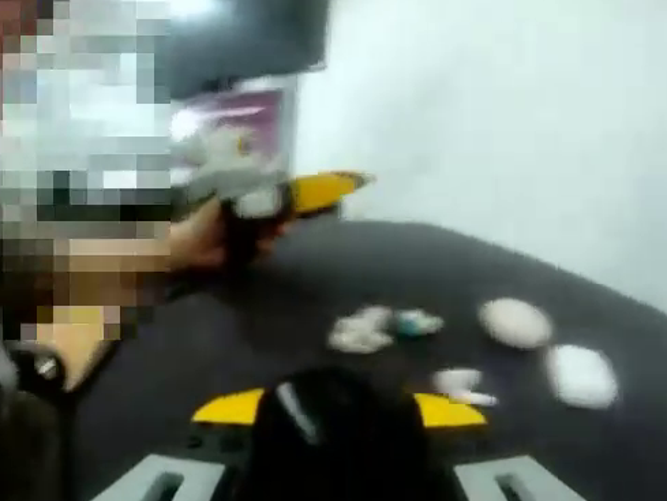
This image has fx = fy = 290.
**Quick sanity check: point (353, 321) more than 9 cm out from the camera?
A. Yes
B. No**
A.

